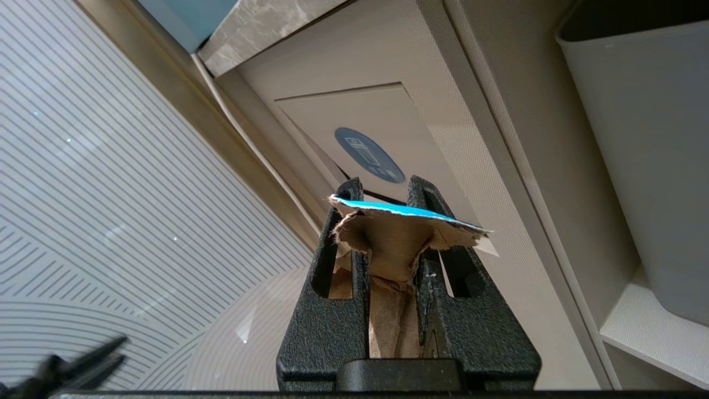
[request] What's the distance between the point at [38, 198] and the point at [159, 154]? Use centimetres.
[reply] Around 17.1 centimetres.
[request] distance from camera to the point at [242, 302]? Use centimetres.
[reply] Depth: 69.5 centimetres.
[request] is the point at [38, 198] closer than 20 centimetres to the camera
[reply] no
